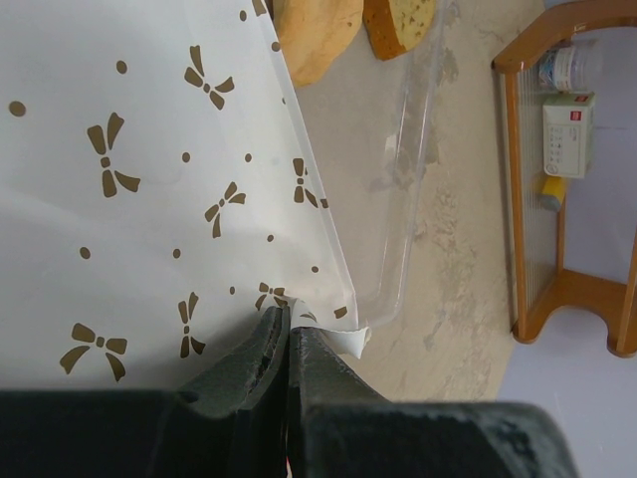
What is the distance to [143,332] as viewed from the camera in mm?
122

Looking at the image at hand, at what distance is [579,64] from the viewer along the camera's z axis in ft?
1.676

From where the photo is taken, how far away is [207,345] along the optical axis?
0.422 feet

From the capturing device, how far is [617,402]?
0.698 m

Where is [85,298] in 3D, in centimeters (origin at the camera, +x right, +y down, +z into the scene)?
(-6.3, 1.6, 11.5)

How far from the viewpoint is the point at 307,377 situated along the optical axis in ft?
0.276

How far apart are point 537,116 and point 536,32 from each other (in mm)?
106

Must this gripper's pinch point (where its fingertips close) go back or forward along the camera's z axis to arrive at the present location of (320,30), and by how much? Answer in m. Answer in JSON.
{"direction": "forward", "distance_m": 0.099}

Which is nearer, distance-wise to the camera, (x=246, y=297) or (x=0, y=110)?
(x=0, y=110)

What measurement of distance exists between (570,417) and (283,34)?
78.8cm

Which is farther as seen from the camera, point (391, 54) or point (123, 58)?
point (391, 54)

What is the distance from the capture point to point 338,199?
0.351 m

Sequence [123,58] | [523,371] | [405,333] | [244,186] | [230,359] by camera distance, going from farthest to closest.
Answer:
[523,371] > [405,333] > [244,186] > [123,58] > [230,359]

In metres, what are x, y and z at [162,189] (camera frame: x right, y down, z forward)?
(-0.046, -0.014, 0.125)

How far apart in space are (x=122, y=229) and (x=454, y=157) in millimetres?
418

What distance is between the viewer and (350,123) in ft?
1.120

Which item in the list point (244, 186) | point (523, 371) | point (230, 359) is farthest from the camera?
point (523, 371)

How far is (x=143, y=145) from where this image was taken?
0.398ft

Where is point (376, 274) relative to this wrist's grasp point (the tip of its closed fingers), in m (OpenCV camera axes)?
(0.065, 0.009, 0.268)

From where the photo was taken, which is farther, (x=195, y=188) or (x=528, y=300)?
(x=528, y=300)

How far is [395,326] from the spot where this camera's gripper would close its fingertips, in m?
0.338

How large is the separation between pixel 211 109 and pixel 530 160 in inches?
22.36

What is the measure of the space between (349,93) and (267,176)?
21.9cm

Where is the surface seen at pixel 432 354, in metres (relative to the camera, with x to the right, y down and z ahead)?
(0.146, 0.147, 0.549)

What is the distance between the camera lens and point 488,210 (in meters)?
0.571

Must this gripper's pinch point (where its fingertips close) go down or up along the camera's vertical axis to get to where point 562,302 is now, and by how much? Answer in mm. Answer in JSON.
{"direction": "down", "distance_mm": 88}

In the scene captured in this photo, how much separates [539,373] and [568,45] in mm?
555
